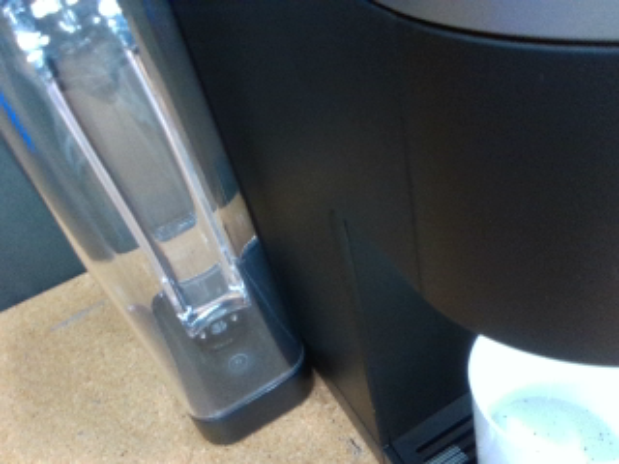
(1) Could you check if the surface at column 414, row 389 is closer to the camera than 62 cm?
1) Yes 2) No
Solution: 1) Yes
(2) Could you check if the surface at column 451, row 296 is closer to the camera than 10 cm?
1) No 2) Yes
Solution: 1) No
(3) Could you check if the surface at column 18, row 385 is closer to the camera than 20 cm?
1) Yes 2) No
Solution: 2) No
